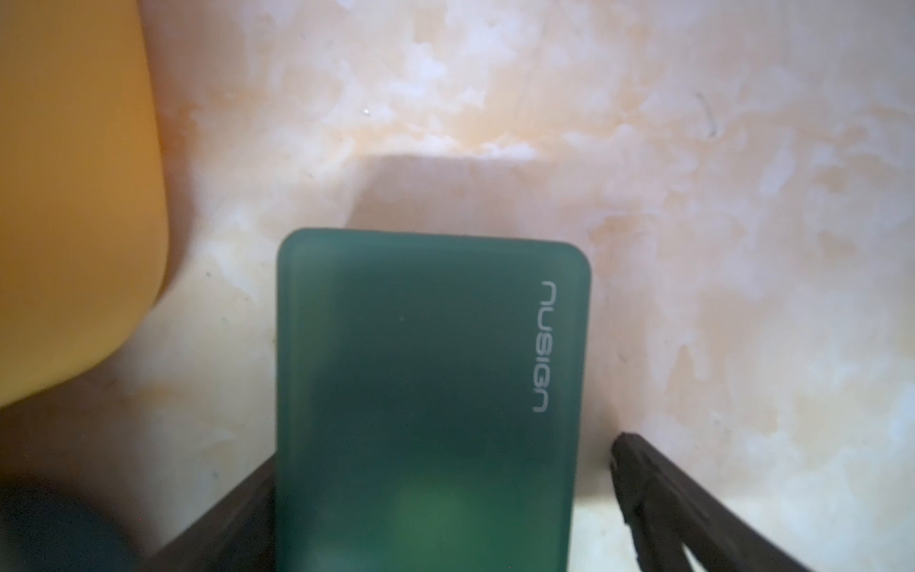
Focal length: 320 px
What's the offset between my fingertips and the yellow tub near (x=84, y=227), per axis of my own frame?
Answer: 7.4 centimetres left, 6.9 centimetres up and 0.3 centimetres back.
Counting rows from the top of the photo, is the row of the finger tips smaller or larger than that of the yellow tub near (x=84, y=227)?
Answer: Larger.
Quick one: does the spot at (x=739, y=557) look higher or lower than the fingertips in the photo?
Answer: Lower.
